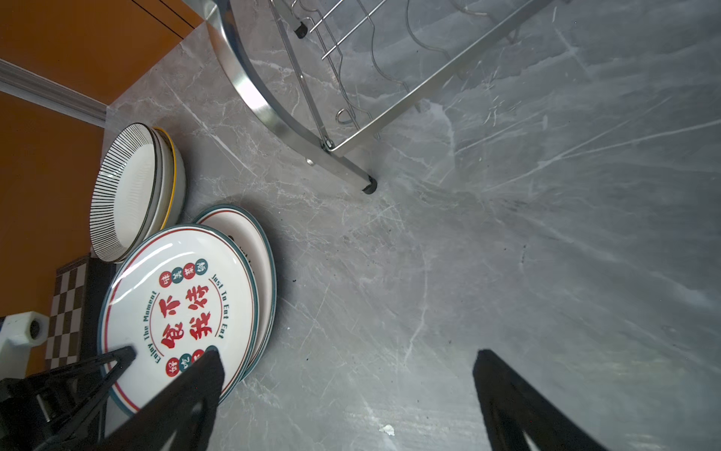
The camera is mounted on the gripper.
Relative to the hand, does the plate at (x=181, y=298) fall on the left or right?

Left!

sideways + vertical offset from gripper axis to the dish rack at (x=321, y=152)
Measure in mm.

Move the gripper 24 mm to the left and 48 mm up.

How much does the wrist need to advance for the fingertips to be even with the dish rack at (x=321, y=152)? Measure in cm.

Close to 11.8 cm.

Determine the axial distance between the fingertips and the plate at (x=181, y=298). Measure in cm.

About 17.4 cm along the axis.

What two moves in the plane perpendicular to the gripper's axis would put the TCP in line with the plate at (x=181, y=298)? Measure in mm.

The in-plane displacement from the gripper axis to the plate at (x=181, y=298) amounts to 212 mm to the left and 130 mm down.

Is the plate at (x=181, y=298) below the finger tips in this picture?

No.

